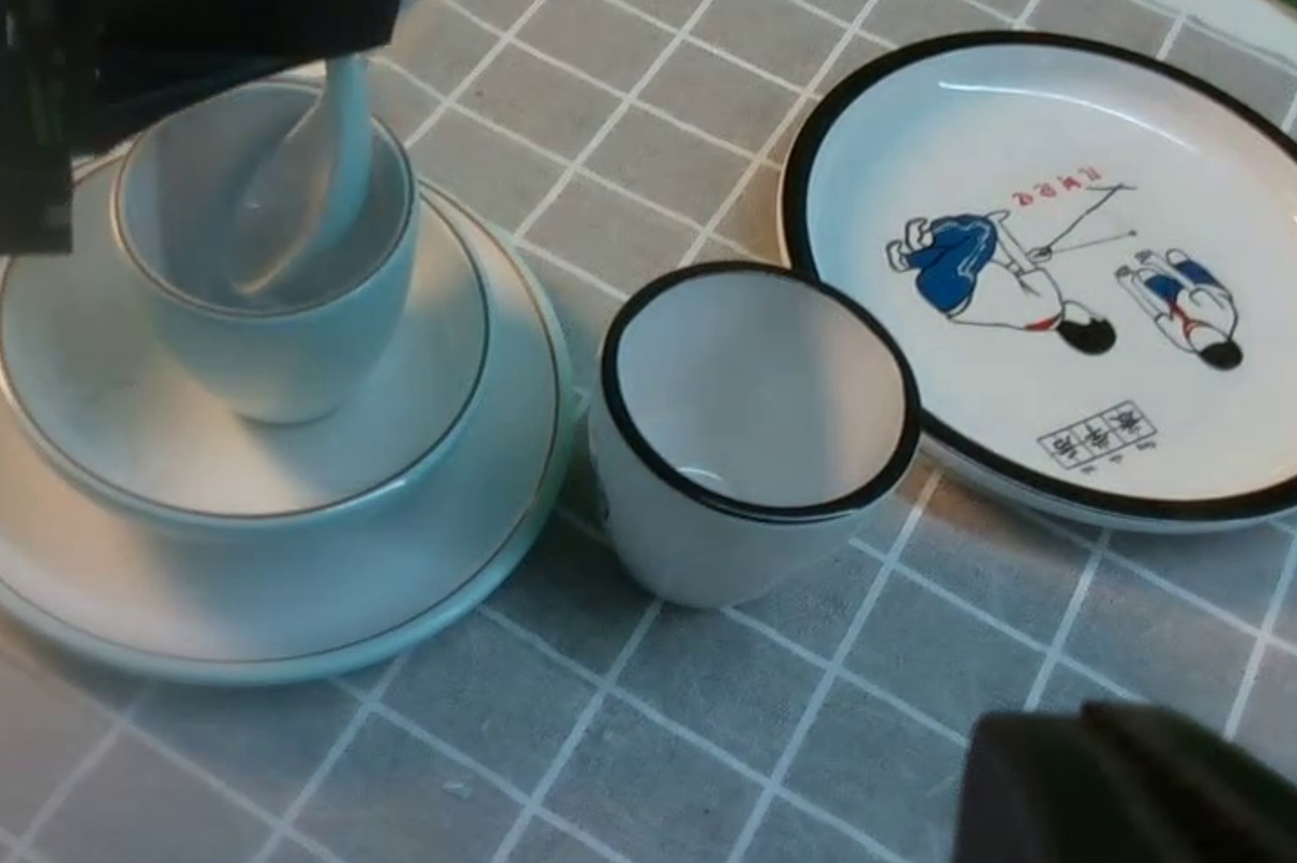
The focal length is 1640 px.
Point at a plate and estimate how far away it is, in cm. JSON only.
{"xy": [1107, 254], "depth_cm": 52.4}
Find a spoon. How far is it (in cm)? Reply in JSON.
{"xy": [309, 182], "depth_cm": 39.5}
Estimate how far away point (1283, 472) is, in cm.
47.6
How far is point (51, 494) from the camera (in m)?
0.428
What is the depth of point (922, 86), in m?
0.545
